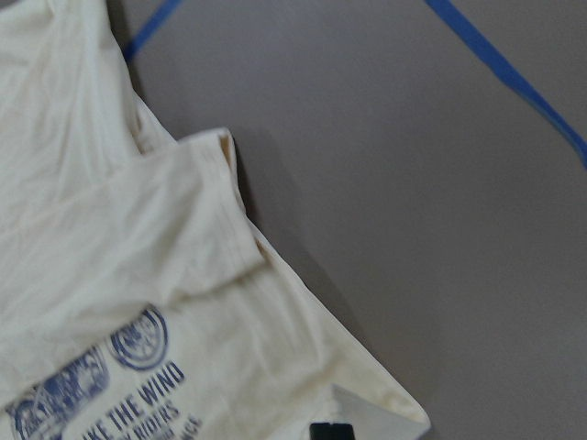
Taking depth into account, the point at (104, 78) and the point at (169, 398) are 233 mm apart.
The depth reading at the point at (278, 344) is 283 mm.
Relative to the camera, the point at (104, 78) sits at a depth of 302 mm.
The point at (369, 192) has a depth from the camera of 267 mm.
